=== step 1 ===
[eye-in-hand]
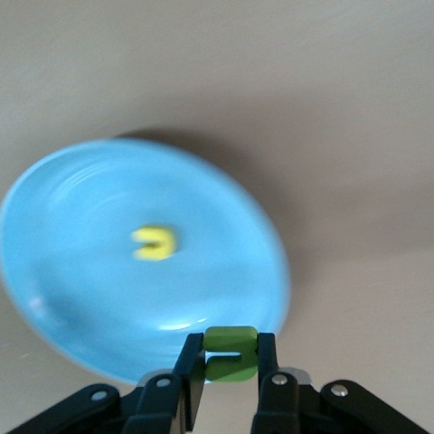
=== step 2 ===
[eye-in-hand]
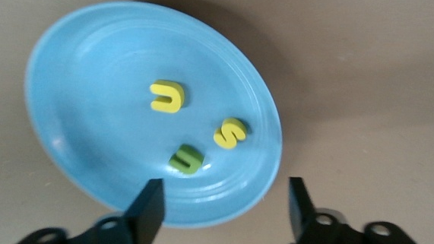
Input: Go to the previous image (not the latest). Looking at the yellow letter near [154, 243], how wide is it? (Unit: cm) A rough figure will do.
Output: 3 centimetres
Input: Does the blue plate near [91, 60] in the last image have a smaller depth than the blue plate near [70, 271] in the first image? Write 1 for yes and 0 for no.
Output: 1
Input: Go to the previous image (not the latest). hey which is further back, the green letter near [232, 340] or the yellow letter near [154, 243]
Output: The yellow letter
